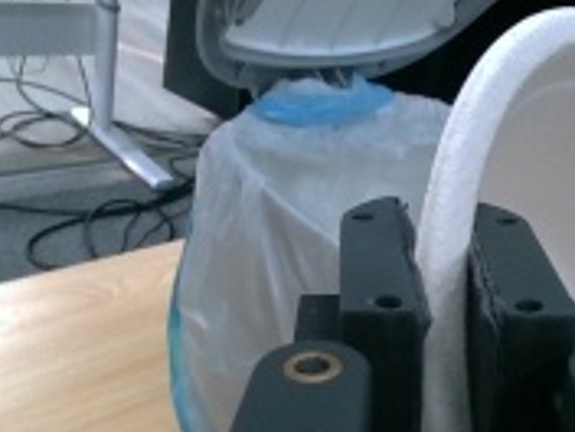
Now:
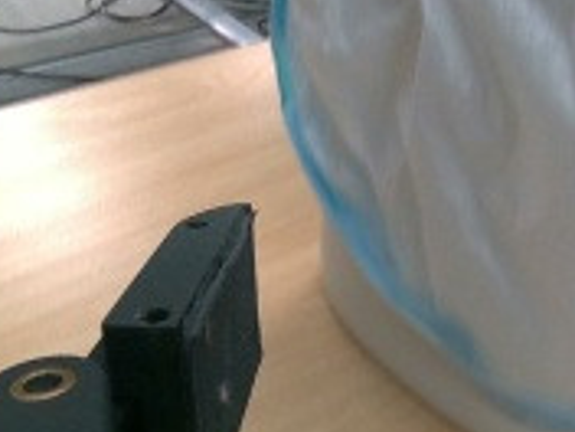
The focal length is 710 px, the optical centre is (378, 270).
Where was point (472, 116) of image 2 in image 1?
out of view
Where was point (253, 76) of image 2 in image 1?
[152, 282]
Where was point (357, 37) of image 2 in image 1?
[234, 365]
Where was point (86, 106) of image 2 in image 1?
out of view
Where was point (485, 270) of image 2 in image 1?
out of view
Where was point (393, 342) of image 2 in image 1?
out of view
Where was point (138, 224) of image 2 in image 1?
out of view
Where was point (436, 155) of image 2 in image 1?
out of view
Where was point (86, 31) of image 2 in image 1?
out of view
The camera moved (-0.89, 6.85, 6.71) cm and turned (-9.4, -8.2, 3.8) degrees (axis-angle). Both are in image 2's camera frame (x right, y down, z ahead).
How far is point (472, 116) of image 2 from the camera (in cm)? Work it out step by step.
Match in image 1: out of view, so can't triangulate
Depth ≈ 20.7 cm
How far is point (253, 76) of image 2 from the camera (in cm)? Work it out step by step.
Match in image 1: (152, 282)
Lens distortion: small
Without the rotation = (152, 282) rotated by (9.4, 8.2, -3.8) degrees = (256, 178)
Shift in y = 178 - 76 = 102 px
Pixels from centre = 178 - 270 = -92 px
Depth = (focal length * move down - pixels from centre * move ahead) / shift = (710 * 6.85 - (-92) * 6.71) / 102 = (4863.5 - (-617.32)) / 102 = 5480.82 / 102 = 53.7 cm
